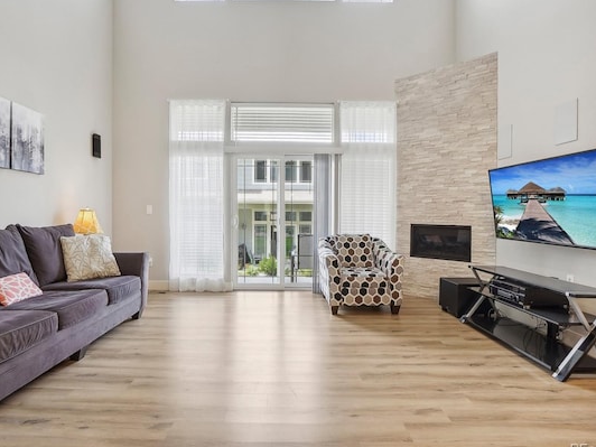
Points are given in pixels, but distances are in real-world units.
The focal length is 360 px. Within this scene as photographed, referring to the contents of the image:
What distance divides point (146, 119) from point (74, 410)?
4.39 meters

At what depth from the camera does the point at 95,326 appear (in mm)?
3067

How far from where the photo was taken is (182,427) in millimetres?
2042

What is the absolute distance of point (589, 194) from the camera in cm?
287

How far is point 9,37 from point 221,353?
141 inches

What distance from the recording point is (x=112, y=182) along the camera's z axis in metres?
5.46

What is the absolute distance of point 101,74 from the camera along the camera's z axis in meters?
5.07

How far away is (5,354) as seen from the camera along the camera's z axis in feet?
6.73

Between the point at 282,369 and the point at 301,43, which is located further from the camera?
the point at 301,43

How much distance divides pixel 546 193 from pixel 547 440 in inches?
82.8

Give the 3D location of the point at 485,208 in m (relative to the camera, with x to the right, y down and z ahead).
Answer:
(2.41, -0.19, 4.75)

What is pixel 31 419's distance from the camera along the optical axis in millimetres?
2076

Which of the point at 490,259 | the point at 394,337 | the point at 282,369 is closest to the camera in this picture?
the point at 282,369

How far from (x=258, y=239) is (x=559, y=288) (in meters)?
3.86

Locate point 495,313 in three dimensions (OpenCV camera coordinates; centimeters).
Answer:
(227, 103, 427)

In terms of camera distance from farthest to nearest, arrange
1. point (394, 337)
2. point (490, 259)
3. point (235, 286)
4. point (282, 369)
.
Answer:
1. point (235, 286)
2. point (490, 259)
3. point (394, 337)
4. point (282, 369)

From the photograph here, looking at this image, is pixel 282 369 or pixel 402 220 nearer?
pixel 282 369

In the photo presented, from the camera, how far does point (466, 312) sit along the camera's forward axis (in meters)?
4.28

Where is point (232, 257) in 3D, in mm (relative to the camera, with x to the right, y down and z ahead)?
(-1031, 524, 5639)

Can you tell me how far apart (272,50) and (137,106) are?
2.25 m

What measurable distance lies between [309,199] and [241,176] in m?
1.13

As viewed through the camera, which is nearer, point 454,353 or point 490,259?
point 454,353

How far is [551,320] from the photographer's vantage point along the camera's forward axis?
2.91m
